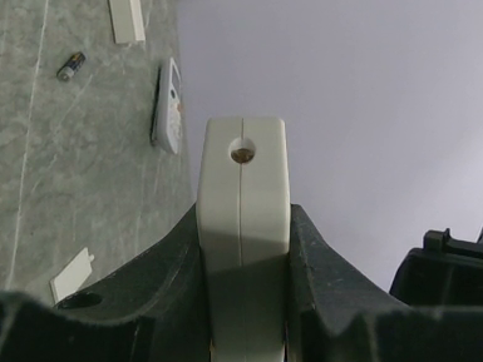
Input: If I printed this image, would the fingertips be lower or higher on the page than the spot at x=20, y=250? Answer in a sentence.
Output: The fingertips are higher in the image.
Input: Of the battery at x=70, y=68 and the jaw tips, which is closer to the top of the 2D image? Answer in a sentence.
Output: The battery at x=70, y=68 is closer to the top edge than the jaw tips.
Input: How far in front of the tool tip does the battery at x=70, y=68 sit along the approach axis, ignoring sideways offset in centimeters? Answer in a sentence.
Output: The forward distance from the fingertips along the approach axis to the battery at x=70, y=68 is 21.9 cm.
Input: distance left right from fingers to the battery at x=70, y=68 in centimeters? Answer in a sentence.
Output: The lateral move that lines the hand up with the battery at x=70, y=68 is 16.0 cm left.
